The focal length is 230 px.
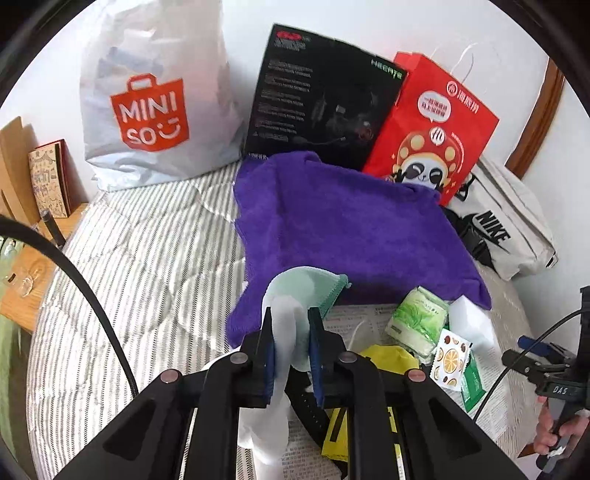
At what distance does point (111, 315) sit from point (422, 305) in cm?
30.1

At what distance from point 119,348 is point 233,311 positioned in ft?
0.368

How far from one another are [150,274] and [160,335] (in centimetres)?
6.6

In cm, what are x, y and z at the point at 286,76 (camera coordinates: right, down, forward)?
(-0.7, -24.4, 23.8)

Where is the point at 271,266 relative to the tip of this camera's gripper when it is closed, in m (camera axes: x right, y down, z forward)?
(-0.016, -0.026, 0.060)

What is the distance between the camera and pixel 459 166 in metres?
0.332

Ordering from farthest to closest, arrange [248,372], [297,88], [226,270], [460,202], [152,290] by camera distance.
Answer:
[460,202]
[297,88]
[226,270]
[152,290]
[248,372]

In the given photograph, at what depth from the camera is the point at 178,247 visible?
22.2 centimetres

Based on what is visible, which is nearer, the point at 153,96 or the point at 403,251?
the point at 153,96

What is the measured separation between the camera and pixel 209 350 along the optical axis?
16.8 centimetres

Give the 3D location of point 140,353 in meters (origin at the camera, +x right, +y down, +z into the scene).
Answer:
(-0.127, 0.082, 0.146)

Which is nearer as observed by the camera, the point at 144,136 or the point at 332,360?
the point at 332,360

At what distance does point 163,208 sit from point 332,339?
0.257 meters

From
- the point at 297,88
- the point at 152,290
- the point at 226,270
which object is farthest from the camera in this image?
the point at 297,88

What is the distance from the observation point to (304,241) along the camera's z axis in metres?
0.259

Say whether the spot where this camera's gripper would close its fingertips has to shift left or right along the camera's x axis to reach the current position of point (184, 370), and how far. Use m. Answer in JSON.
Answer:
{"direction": "left", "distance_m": 0.086}

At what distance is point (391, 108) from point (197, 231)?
0.336 m

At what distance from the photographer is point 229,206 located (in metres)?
0.277

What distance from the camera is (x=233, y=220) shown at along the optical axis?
264 millimetres

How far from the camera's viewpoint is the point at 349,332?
0.208 meters

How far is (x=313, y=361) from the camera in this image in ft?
0.279

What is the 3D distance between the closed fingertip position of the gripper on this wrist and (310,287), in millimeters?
21

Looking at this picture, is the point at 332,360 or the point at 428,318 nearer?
the point at 332,360

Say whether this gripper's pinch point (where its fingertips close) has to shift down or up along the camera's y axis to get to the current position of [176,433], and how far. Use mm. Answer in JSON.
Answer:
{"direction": "down", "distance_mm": 19}

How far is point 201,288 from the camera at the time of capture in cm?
20.1

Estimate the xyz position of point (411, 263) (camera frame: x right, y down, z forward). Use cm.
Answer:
(16.9, 1.1, 28.7)

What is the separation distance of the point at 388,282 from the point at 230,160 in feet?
0.939
